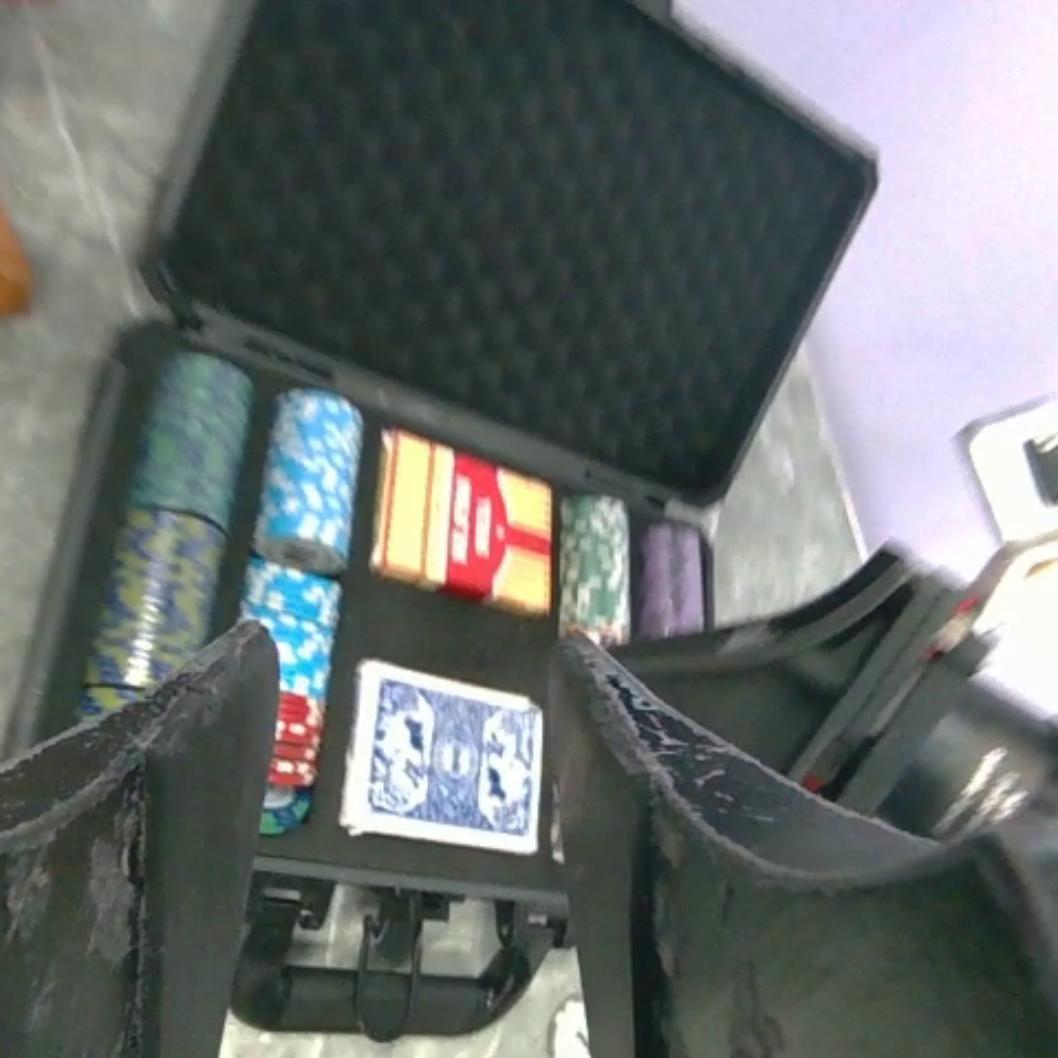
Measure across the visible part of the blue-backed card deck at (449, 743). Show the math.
Real size ≈ 6.6 cm
Endpoints: (437, 841), (457, 681)
Size in pixels = √((457 − 437)² + (841 − 681)²) = 161 px
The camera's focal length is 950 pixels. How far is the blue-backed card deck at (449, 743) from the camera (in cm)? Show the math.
Distance = focal length × real size ÷ size in pixels = 950 × 6.6 ÷ 161 = 38.9 cm
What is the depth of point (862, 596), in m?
0.26
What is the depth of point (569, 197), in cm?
45.9
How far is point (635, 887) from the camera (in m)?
0.08
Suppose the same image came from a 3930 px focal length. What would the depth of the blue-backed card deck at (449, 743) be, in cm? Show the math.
Distance = focal length × real size ÷ size in pixels = 3930 × 6.6 ÷ 161 = 161.1 cm
